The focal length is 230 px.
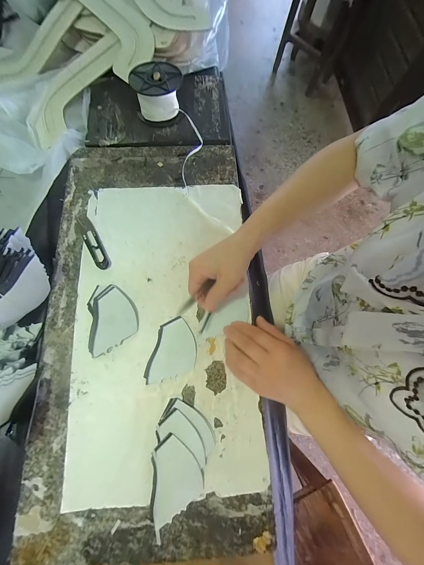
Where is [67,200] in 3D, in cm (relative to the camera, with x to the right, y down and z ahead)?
(-24.6, -14.0, 38.9)

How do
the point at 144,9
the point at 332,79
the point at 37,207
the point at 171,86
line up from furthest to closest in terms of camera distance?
the point at 332,79, the point at 144,9, the point at 171,86, the point at 37,207

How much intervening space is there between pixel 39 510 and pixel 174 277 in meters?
0.324

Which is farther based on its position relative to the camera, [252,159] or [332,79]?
[332,79]

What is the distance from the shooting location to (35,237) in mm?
371

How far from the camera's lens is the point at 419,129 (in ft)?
0.722

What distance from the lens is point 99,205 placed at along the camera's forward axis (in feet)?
1.267

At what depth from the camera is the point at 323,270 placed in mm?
409

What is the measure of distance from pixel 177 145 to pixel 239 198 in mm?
173

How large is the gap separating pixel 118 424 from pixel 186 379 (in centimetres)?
10.1

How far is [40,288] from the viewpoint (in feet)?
1.050

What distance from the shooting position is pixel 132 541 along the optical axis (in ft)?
0.861

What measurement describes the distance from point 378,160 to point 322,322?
215mm

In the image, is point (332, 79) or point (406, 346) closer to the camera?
point (406, 346)

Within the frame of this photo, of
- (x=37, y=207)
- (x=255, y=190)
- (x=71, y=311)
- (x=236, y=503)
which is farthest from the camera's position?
(x=255, y=190)

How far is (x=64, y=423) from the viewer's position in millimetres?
295

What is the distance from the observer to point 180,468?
276mm

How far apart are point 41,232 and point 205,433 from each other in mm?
401

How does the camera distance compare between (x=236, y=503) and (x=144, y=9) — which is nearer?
(x=236, y=503)

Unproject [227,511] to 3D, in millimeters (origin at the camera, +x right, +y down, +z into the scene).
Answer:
(18, 276, 274)

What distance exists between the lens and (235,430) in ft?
0.977

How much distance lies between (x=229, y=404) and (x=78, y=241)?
33.8 cm

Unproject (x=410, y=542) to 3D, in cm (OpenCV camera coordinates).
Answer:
(19.5, 25.6, 22.4)
